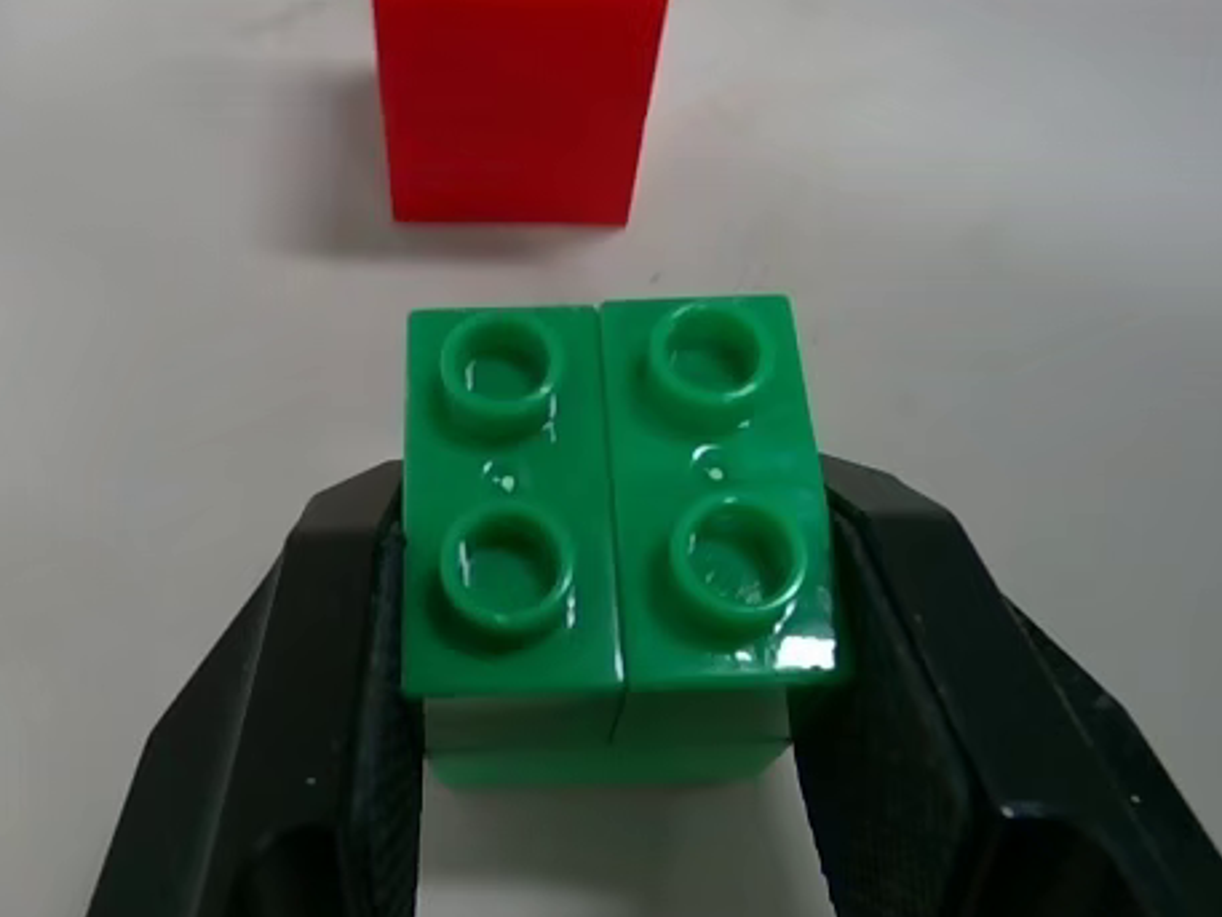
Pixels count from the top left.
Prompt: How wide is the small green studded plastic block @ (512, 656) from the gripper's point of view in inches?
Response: roughly 0.6 in

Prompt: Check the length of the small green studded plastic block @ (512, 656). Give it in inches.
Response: I'd put the small green studded plastic block @ (512, 656) at 1.3 in.

